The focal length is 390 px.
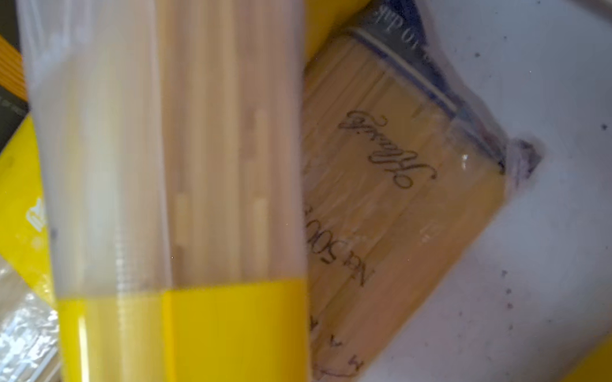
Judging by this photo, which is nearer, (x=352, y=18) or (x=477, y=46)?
(x=352, y=18)

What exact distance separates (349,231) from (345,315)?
27 millimetres

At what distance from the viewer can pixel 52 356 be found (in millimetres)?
118

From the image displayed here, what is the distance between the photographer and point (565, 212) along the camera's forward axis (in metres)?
0.171

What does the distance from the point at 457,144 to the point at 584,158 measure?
56 mm

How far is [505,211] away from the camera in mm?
169

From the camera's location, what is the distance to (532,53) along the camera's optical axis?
178 millimetres

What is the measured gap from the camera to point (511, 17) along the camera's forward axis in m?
0.179

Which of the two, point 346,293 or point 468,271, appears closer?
point 346,293

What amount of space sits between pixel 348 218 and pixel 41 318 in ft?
0.370

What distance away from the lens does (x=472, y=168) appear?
5.89 inches

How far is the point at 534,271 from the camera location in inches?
6.60

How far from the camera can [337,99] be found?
14.3cm

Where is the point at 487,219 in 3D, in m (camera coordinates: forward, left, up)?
(0.154, -0.059, -0.010)

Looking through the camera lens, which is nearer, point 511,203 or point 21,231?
point 21,231

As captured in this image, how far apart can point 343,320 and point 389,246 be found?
2.8cm

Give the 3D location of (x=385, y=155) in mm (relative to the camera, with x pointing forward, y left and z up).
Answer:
(144, -25, 11)
